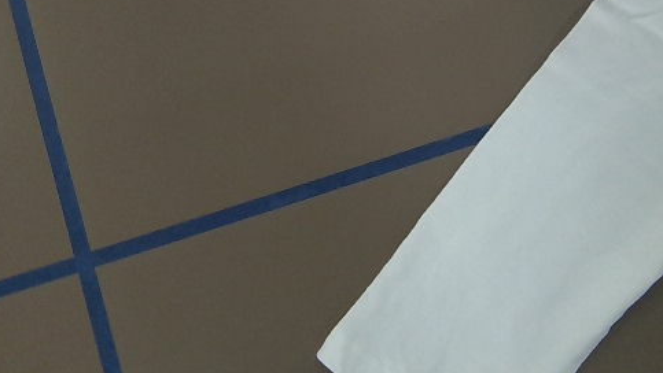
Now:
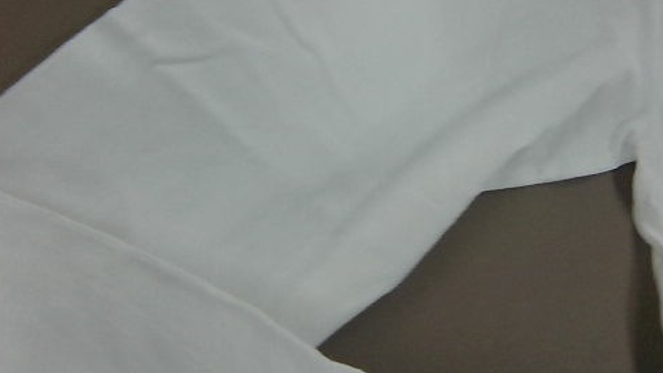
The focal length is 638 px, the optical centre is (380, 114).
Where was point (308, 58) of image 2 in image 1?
out of view
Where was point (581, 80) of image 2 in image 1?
out of view
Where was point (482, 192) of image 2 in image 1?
out of view
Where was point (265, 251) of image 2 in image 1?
out of view
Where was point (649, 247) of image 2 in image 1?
out of view
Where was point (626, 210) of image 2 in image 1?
out of view
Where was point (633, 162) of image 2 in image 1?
out of view
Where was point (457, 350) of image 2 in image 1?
out of view
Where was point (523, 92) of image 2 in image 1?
out of view
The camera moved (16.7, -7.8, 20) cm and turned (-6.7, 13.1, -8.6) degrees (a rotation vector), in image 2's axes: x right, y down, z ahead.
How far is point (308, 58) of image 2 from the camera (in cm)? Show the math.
In image 1: out of view, so can't triangulate
Depth ~ 26.6 cm
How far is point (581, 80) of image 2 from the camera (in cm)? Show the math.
In image 1: out of view, so can't triangulate
Depth ~ 30.5 cm
